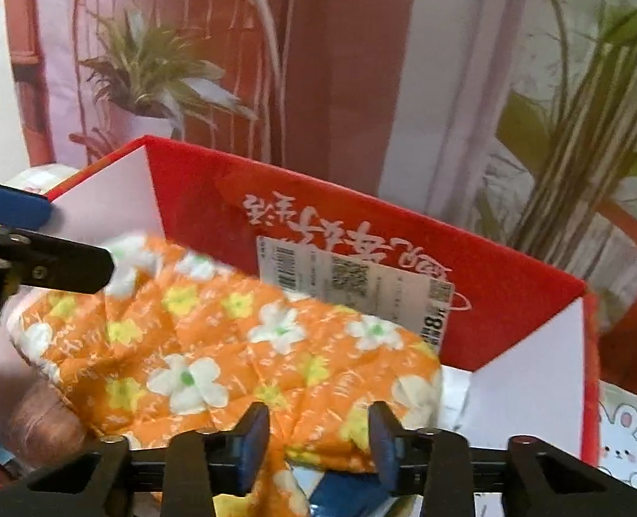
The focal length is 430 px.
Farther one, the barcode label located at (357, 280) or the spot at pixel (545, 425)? barcode label located at (357, 280)
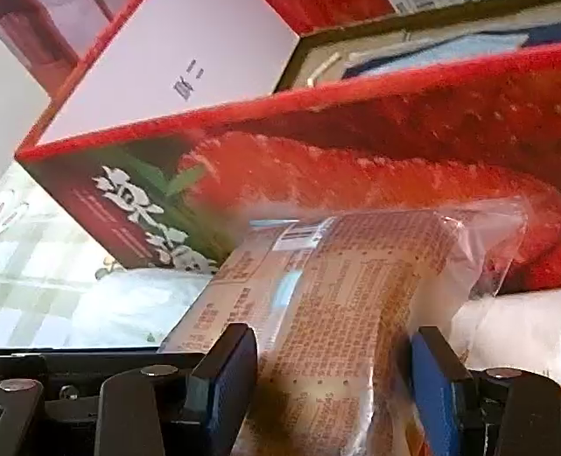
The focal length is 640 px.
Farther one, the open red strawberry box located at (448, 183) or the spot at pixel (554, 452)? open red strawberry box located at (448, 183)
